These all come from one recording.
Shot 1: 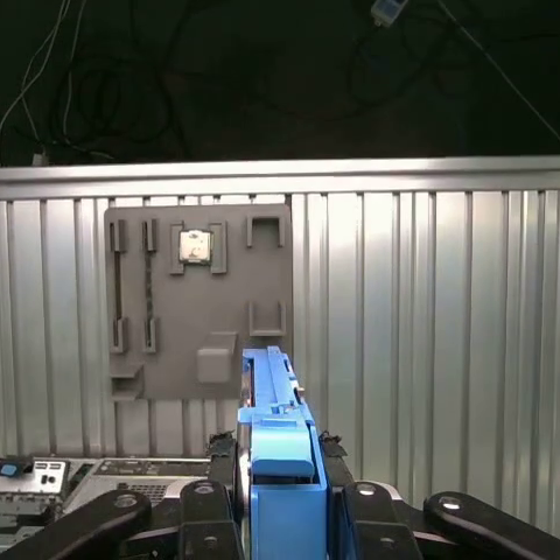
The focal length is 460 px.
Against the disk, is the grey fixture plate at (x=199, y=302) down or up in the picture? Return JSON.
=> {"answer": "up"}
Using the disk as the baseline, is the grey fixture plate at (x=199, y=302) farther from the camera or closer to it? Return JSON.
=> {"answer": "farther"}
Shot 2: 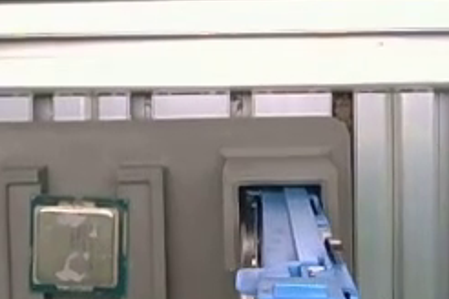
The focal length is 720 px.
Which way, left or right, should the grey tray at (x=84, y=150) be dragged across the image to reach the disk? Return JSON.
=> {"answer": "right"}
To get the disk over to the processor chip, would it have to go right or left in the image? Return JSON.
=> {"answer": "left"}
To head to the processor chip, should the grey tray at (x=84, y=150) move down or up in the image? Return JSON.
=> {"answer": "down"}
